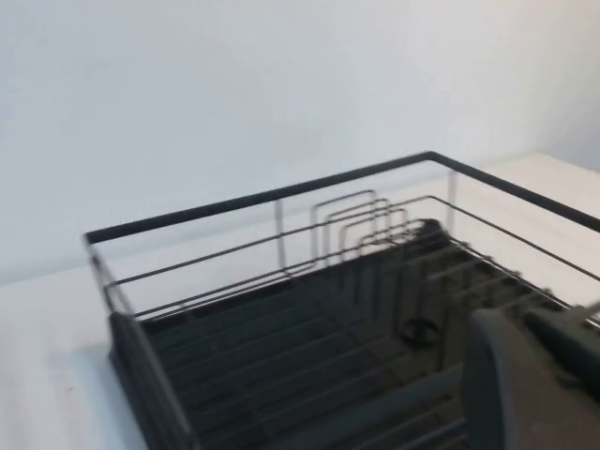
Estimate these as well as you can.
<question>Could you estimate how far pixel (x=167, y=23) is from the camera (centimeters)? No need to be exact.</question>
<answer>60 cm</answer>
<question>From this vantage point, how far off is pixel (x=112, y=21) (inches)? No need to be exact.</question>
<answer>23 in</answer>
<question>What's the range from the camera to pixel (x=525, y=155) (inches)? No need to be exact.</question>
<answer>38 in</answer>
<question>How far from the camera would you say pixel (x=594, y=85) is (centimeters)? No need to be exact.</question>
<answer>97 cm</answer>
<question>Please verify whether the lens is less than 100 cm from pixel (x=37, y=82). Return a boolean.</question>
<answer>true</answer>
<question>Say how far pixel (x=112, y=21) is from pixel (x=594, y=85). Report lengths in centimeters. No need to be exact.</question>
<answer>79 cm</answer>
